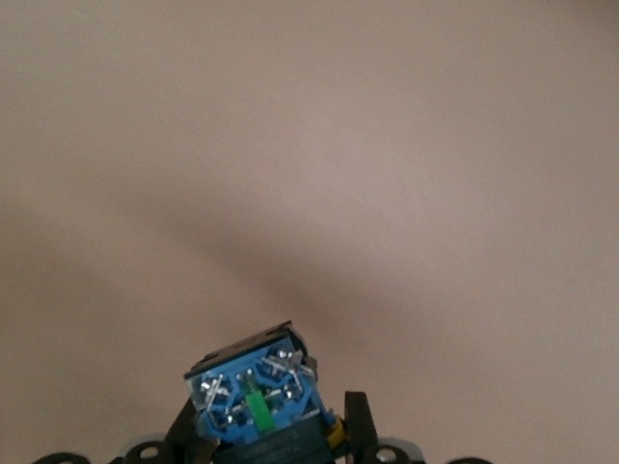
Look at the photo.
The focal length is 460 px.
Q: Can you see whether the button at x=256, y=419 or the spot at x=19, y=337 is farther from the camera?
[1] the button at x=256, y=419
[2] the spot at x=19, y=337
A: 2
